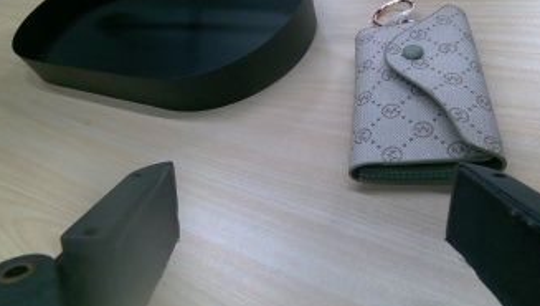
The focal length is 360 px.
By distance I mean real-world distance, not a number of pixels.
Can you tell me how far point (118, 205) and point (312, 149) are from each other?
5.30 inches

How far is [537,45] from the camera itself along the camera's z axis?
198mm

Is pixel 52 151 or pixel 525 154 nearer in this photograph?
pixel 525 154

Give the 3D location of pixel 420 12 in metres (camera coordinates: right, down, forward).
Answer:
(0.104, -0.097, 0.244)

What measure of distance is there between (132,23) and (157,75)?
0.333 feet

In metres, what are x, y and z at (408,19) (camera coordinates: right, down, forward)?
(0.096, -0.092, 0.244)

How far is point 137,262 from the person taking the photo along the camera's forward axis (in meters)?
0.075

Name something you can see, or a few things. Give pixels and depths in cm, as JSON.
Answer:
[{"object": "pouch", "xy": [423, 98], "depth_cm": 16.9}]

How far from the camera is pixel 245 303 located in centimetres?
15.6

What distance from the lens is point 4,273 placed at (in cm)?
6.1

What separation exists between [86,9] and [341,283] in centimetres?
39.4

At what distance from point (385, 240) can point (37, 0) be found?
527 mm

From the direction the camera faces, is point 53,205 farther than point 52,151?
No

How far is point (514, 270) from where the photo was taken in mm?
72

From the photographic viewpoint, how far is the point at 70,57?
347mm

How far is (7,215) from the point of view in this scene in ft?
0.764

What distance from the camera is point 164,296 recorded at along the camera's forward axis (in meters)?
0.169

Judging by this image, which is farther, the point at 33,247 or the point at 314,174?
the point at 33,247
